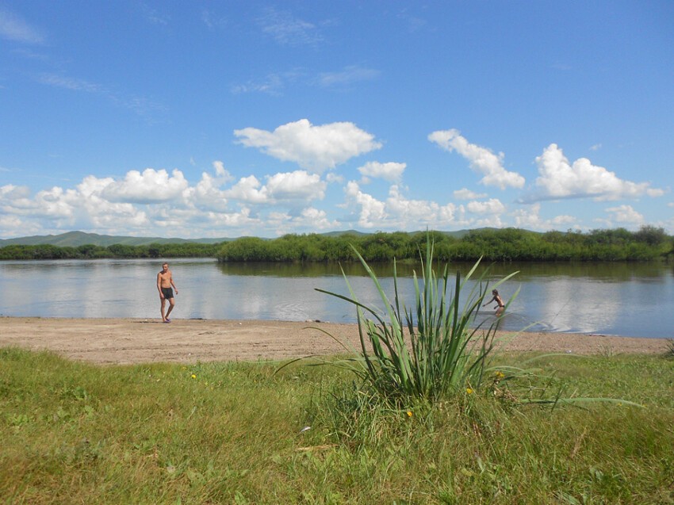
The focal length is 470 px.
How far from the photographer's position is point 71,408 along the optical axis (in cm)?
435

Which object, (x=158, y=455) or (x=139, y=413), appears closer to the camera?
(x=158, y=455)

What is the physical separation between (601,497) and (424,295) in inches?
80.9

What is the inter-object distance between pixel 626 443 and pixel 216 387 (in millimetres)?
4399

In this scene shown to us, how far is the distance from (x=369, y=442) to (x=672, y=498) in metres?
1.91

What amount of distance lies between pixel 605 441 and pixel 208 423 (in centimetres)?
301

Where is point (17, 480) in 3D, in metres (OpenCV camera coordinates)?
(-1.78, 1.27, 2.64)

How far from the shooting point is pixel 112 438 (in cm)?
346

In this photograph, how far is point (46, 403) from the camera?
4.57 m

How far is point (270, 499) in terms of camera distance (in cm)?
279

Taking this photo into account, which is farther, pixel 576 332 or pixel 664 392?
pixel 576 332

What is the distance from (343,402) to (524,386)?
1814mm

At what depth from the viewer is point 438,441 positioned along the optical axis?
3.51 meters

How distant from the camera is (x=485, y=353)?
428 cm

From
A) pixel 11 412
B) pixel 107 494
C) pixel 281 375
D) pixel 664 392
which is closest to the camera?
pixel 107 494

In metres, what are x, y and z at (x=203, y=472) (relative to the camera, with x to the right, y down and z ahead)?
(-0.87, 1.43, 3.07)

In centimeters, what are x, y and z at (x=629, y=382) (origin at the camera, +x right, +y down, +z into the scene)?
(409, 181, 661)

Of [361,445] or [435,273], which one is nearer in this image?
[361,445]

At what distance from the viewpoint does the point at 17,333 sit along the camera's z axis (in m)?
14.3

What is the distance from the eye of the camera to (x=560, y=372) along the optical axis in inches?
304

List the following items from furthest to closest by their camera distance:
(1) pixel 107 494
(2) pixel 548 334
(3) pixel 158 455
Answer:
1. (2) pixel 548 334
2. (3) pixel 158 455
3. (1) pixel 107 494

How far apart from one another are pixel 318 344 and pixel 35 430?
9697 millimetres

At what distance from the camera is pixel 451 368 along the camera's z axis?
13.7 ft
